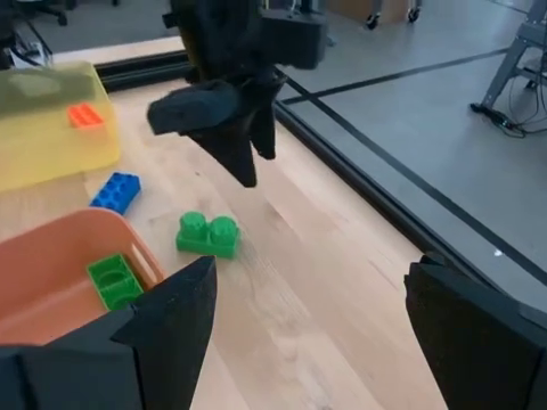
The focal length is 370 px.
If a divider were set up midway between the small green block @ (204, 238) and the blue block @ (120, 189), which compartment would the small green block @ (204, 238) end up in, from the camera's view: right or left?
Right
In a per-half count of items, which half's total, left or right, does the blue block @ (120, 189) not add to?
Right
